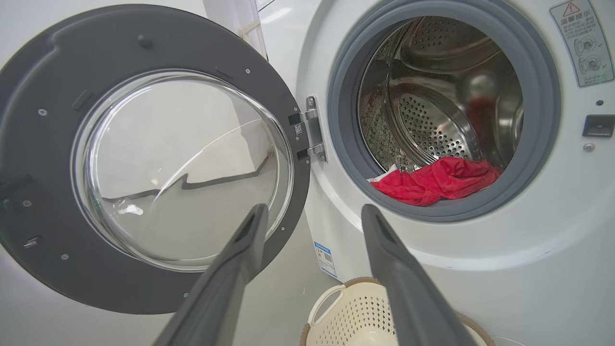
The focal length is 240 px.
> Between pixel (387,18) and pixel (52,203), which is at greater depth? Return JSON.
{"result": "pixel (387,18)"}
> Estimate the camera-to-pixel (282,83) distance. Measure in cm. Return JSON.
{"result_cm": 41.7}
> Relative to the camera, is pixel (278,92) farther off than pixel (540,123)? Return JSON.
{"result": true}
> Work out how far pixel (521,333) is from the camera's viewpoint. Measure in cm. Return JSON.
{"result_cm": 32.4}
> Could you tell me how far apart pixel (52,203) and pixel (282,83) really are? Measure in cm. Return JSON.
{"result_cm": 35.2}
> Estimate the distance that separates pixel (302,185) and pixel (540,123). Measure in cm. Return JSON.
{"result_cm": 35.9}
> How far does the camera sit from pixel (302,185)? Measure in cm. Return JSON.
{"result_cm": 48.5}
